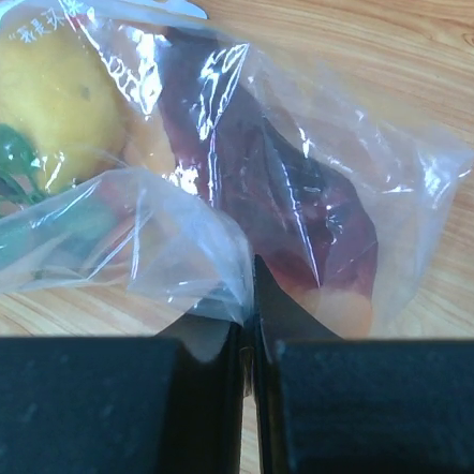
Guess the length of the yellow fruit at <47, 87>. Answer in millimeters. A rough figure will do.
Approximately 83 millimetres.
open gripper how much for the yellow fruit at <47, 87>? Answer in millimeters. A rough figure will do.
I'd put it at 52 millimetres.
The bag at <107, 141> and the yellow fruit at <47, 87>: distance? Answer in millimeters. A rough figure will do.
~36 millimetres
